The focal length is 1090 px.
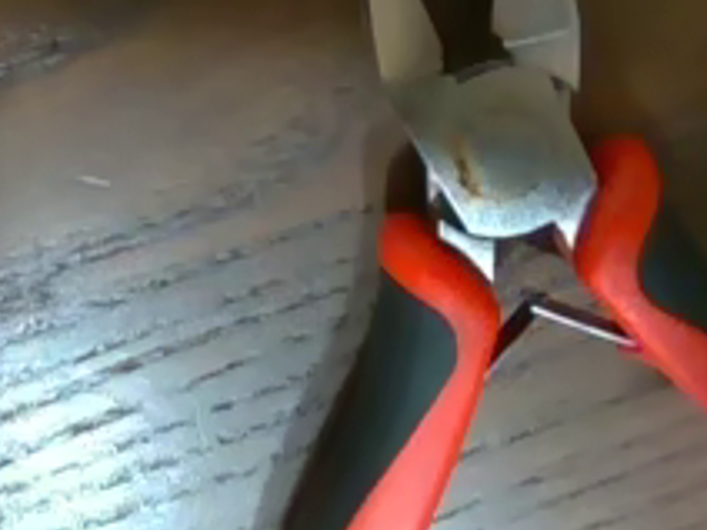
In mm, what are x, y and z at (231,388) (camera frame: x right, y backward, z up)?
(-13, -112, -13)

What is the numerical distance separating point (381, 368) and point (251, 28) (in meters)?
0.034

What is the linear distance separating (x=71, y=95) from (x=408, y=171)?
3.3 cm

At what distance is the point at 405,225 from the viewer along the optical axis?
100 mm

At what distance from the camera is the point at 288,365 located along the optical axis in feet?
0.366

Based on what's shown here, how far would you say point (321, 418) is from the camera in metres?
0.115

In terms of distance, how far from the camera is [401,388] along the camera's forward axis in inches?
4.01

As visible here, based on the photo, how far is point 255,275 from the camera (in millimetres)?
107

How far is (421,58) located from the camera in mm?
95

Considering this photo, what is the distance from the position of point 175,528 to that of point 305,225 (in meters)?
0.038

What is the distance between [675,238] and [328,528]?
43mm

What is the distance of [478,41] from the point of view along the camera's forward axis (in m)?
0.101

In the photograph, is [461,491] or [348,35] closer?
[348,35]

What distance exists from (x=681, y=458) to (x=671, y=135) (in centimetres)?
3.6

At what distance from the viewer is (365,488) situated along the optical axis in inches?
4.13

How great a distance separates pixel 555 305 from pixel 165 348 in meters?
0.038

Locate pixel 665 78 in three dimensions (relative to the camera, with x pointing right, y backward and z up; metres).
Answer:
(0.028, -0.104, 0.017)

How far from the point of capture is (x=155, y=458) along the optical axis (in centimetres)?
11.5

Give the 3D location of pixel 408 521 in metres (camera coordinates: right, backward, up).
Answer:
(0.005, -0.105, -0.025)
